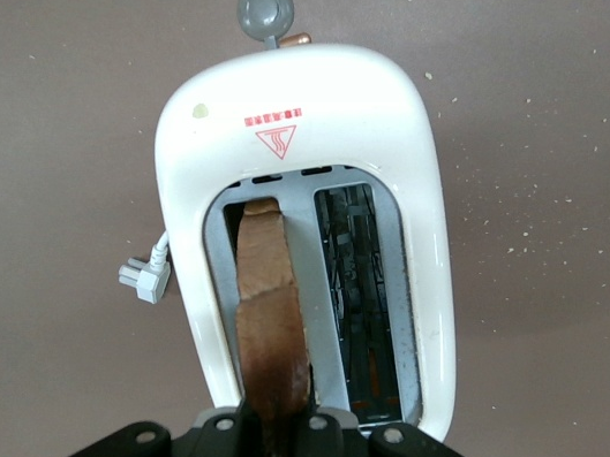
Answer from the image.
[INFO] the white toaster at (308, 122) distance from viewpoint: 18.4 centimeters
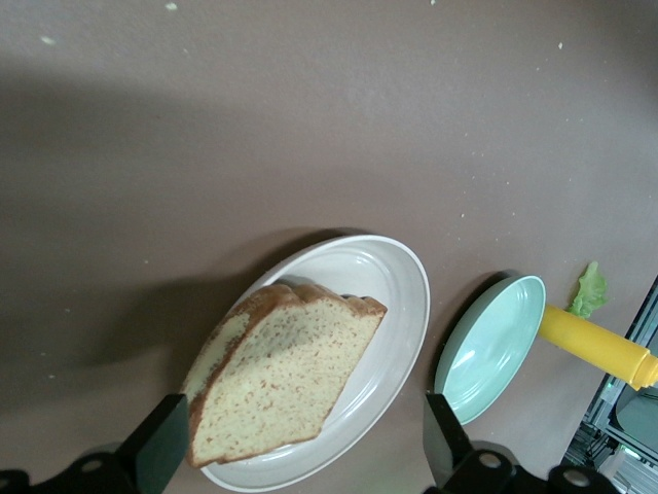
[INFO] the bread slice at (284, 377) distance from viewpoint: 23.6 centimeters
